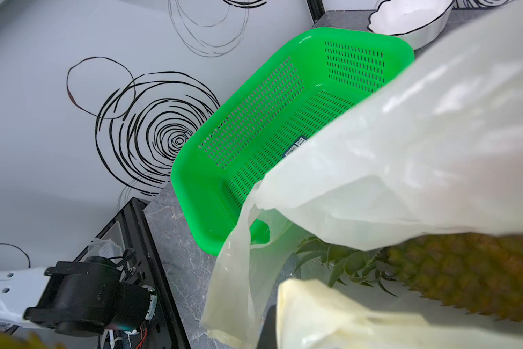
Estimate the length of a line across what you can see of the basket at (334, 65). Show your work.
Real span ≈ 37.9 cm
Edges: (184, 215), (368, 32)
Apparent span = √((368 - 184)² + (215 - 32)²) = 260 px
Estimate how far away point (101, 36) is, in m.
0.462
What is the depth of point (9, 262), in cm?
52.4
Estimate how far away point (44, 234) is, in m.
0.542
